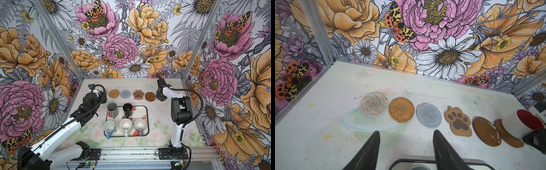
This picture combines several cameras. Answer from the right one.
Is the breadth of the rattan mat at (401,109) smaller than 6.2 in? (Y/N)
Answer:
Y
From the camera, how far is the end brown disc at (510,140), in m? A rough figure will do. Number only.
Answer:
0.39
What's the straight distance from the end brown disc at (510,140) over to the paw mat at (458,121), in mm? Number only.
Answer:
217
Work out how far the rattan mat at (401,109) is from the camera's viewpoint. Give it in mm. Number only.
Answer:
392
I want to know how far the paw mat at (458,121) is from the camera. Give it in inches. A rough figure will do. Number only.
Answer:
16
